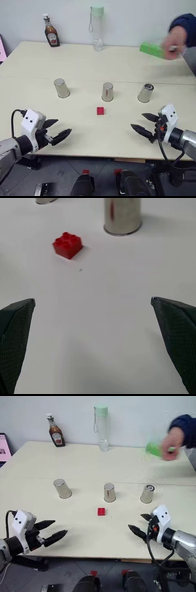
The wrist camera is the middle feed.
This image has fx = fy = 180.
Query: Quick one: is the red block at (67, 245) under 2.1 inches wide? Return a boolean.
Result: True
